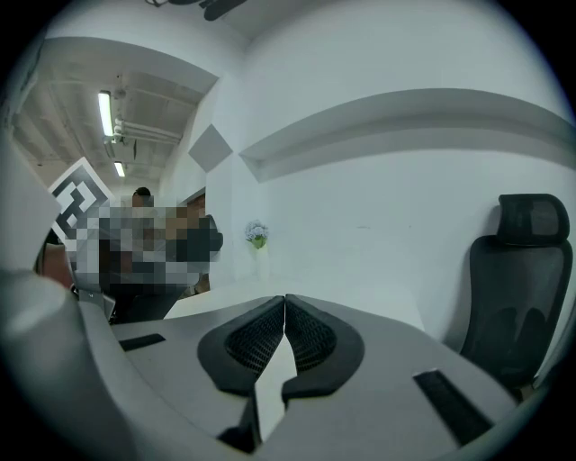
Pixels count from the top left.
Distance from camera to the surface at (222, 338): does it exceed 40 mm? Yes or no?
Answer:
Yes
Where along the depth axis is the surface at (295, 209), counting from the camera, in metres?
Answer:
0.665
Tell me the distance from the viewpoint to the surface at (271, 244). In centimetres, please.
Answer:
76.5
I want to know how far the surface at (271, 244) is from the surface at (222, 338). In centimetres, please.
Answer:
71.6
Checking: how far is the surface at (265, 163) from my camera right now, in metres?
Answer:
0.778
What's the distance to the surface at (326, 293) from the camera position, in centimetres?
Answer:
52.9
